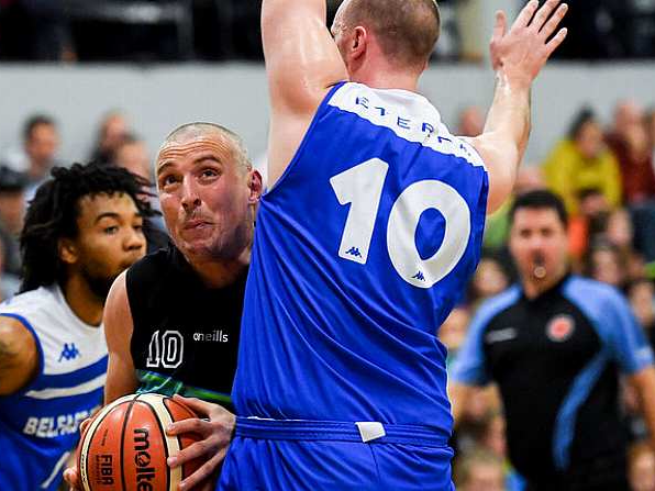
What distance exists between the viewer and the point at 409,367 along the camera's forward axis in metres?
6.33

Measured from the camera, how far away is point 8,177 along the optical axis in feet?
51.6

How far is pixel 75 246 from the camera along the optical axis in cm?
882

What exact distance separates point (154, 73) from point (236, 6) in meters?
1.37

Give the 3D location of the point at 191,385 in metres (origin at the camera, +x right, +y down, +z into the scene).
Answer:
(-0.43, 0.44, 7.00)

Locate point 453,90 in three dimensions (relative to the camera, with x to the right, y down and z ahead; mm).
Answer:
(1204, -1483, 21348)

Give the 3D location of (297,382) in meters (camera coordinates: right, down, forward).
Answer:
(-0.08, 0.38, 6.13)

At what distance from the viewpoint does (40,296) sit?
29.2 feet

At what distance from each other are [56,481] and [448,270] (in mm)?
3237

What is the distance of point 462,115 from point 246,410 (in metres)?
13.8

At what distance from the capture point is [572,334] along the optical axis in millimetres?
12133

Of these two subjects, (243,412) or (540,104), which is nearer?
(243,412)

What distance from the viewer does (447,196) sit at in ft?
21.2

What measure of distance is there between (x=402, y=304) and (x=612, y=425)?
5936mm

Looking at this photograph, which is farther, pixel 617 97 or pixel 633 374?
pixel 617 97

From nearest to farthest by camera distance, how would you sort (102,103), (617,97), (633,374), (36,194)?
1. (36,194)
2. (633,374)
3. (102,103)
4. (617,97)

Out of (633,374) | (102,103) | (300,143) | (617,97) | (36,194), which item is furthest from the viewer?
(617,97)

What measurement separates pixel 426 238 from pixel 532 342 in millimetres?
5968

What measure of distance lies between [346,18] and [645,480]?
7884 mm

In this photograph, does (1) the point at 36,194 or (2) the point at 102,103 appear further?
(2) the point at 102,103

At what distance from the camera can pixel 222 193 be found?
685 cm

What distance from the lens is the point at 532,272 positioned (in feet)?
40.9

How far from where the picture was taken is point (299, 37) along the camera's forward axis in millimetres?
6240
